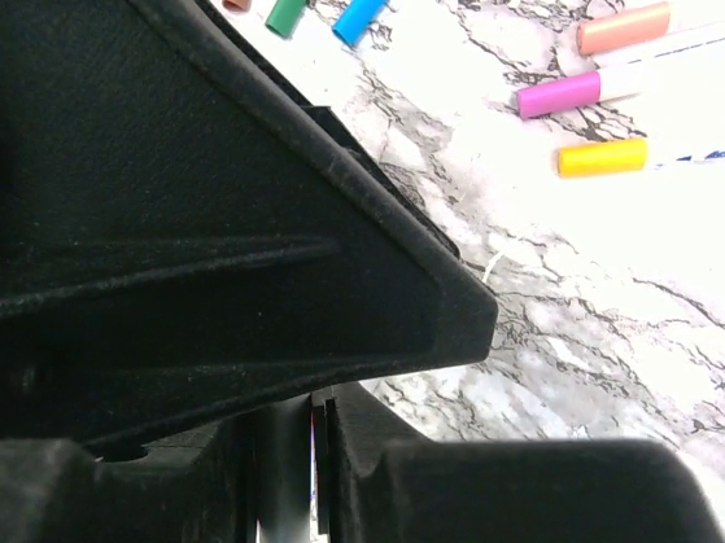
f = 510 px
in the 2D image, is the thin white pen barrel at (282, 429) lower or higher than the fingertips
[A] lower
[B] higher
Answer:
[A]
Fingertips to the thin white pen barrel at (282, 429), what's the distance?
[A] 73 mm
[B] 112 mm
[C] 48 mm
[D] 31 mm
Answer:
[C]
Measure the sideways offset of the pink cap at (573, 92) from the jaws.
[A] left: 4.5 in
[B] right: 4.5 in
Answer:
[B]
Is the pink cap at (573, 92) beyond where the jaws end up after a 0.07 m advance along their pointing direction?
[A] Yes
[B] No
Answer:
[A]
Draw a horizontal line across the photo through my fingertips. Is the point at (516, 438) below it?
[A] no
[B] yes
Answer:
[B]
